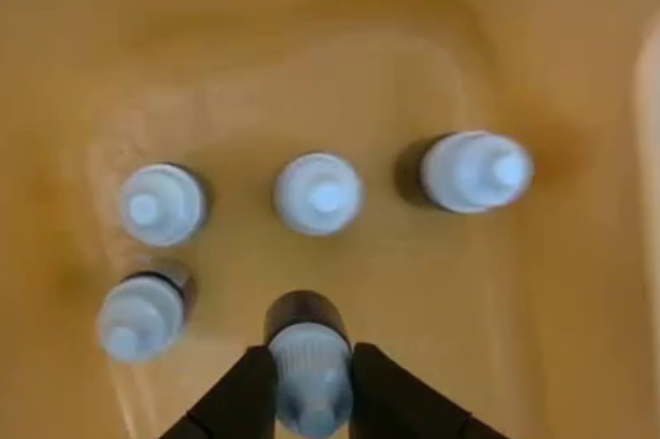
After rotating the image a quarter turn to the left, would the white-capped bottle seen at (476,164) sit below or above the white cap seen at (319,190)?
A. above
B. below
A
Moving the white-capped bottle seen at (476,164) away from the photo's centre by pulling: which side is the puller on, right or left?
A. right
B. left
A
